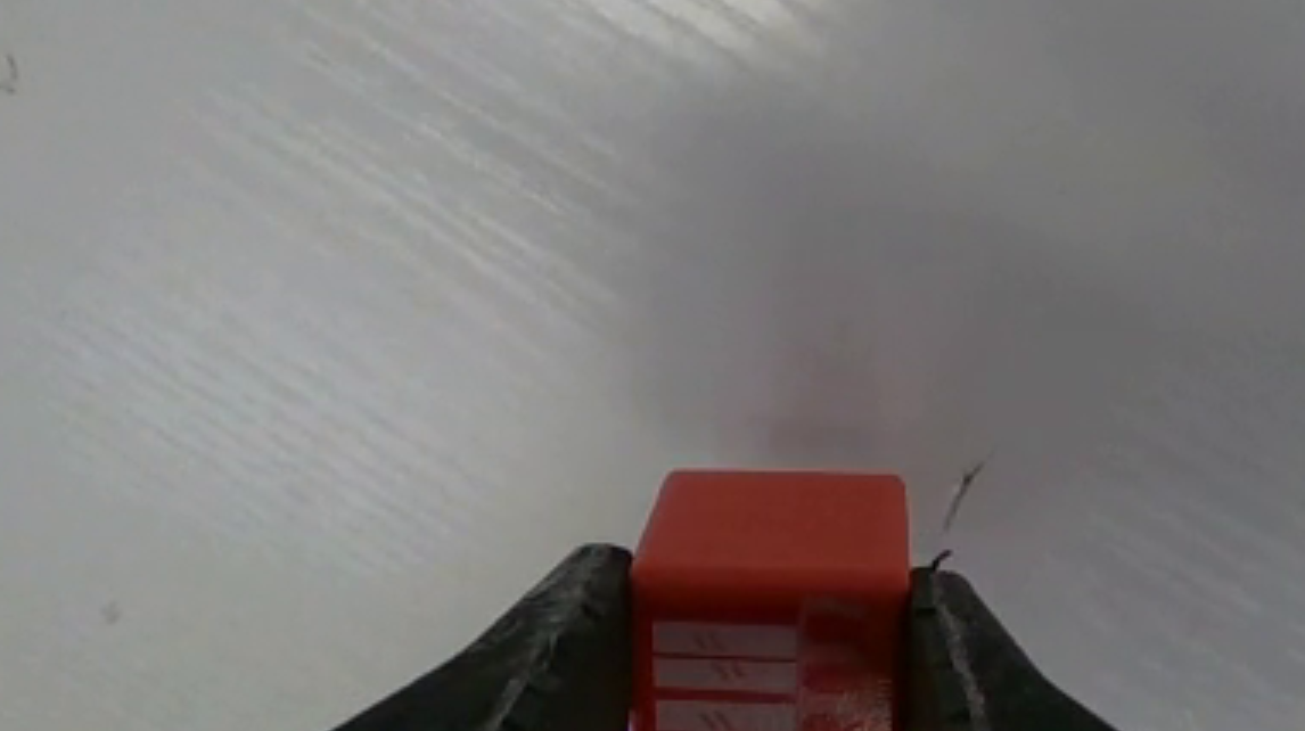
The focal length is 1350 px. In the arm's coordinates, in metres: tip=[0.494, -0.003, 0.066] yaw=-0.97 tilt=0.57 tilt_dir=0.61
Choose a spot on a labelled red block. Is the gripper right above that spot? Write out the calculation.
Labelled red block: at (773, 578)
Going straight down, the gripper lands at: (768, 589)
Error right in the picture ~ 0.001 m
Error up in the picture ~ 0.007 m
Picture right, in the arm's axes = (cos(yaw), sin(yaw)) = (cos(-0.97), sin(-0.97)) = (0.565, -0.825)
Picture up, in the arm's axes = (-sin(yaw), cos(yaw)) = (0.825, 0.565)
Move = error right * picture right + error up * picture up = 0.001 * (0.565, -0.825) + 0.007 * (0.825, 0.565) = (0.006, 0.003) m
Goal = tip + move = (0.494, -0.003) + (0.006, 0.003) = (0.500, 0.000) m
Length of the move = sqrt(0.006**2 + 0.003**2) = 0.007 m
Lined up (within 0.02 m)? 0.007 < 0.02, so yes
